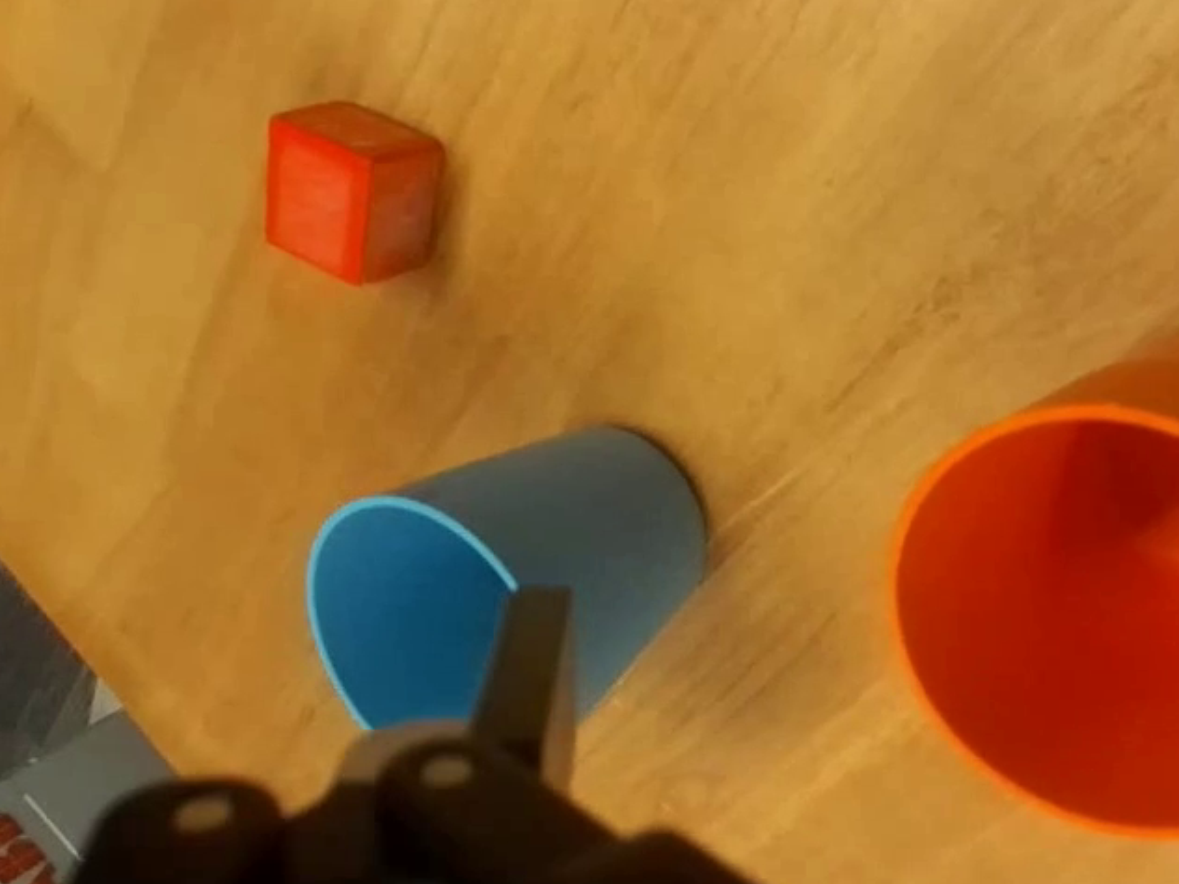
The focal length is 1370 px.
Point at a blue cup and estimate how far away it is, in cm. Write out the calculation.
Pixel: (626, 533)
Endpoints: (321, 654), (707, 534)
Size in the image = sqrt((707 - 321)**2 + (654 - 534)**2) = 404 px
Actual size ~ 10.2 cm
Distance from the camera = focal length * actual size / size in the image = 1370 * 10.2 / 404 = 34.6 cm
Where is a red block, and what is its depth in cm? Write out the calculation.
Pixel: (352, 192)
Endpoints: (265, 188), (441, 199)
Size in the image = sqrt((441 - 265)**2 + (199 - 188)**2) = 176 px
Actual size ~ 4.7 cm
Distance from the camera = focal length * actual size / size in the image = 1370 * 4.7 / 176 = 36.6 cm
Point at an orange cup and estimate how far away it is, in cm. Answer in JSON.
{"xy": [1101, 626], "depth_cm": 27.6}
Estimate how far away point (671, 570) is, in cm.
34.8
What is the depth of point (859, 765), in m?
0.37
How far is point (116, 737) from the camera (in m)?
1.55
